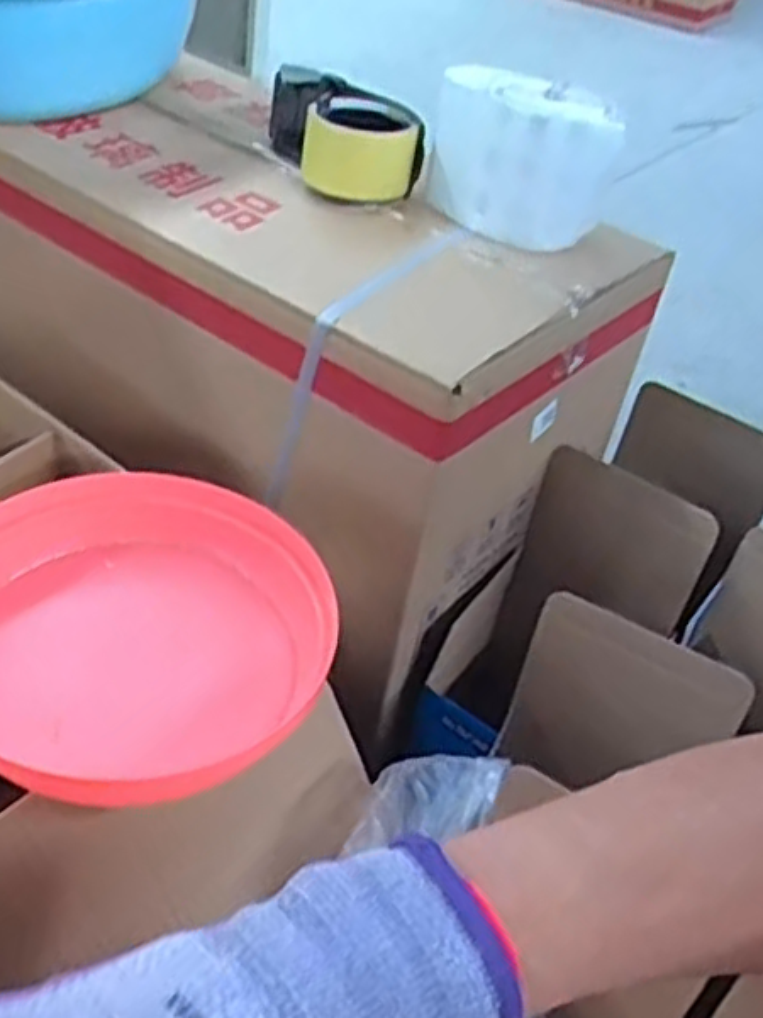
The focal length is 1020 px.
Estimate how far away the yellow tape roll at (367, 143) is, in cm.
80.0
